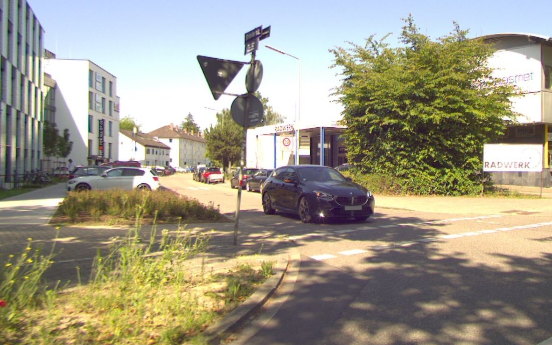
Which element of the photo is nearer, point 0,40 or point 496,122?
point 496,122

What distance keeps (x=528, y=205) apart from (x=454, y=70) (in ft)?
24.9

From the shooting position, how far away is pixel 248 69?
855 centimetres

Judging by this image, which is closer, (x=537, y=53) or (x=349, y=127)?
(x=349, y=127)

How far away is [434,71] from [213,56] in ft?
52.0

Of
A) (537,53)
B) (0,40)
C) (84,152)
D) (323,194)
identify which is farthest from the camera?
(84,152)

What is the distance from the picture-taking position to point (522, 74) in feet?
90.3

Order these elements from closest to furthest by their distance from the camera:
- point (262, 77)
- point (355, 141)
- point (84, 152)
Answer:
point (262, 77) → point (355, 141) → point (84, 152)

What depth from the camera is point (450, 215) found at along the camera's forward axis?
13280mm

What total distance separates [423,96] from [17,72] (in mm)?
41620

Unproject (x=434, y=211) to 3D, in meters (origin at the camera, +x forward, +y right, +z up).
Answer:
(14.79, 5.18, -1.23)

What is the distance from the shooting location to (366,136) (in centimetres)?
2287

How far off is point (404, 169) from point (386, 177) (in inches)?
41.0

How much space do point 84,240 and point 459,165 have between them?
59.2ft

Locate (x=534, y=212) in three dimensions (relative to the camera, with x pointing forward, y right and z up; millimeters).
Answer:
(13989, 8144, -1215)

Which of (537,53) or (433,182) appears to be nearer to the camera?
(433,182)

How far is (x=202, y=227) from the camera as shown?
10.3 m

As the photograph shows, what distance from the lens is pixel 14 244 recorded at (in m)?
7.66

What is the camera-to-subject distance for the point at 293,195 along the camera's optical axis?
1213 centimetres

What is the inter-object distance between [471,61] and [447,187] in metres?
7.16

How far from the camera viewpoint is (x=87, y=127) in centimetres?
7935

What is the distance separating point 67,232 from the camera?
30.2 feet

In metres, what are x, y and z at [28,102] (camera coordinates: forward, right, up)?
(53.87, -27.35, 7.58)
